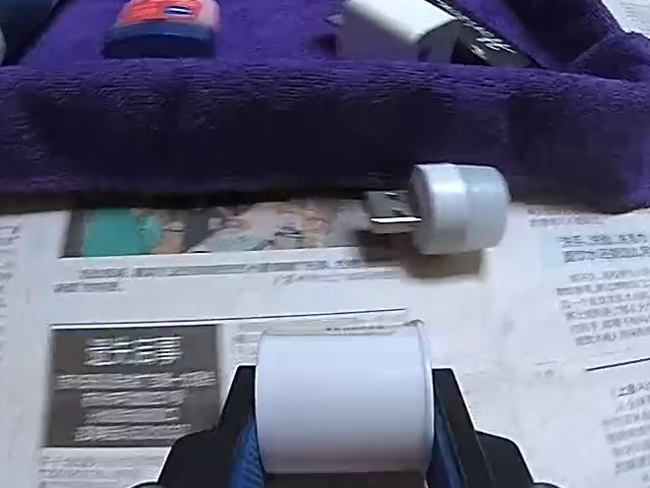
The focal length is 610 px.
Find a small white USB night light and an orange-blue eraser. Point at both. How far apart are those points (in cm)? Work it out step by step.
Small white USB night light: pixel (451, 205), depth ≈ 14.3 cm
Orange-blue eraser: pixel (163, 24), depth ≈ 17.0 cm
Gap across the image ≈ 9.8 cm
Depth gap = 17.0 - 14.3 = 2.7 cm
Total distance = √(gap across the image² + depth gap²) = √(9.8² + 2.7²) = 10.2 cm
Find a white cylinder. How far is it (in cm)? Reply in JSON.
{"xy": [342, 402], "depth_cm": 10.3}
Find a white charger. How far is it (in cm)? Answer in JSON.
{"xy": [398, 24], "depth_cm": 17.3}
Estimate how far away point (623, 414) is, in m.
0.135
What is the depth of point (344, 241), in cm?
15.7
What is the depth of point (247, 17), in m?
0.211
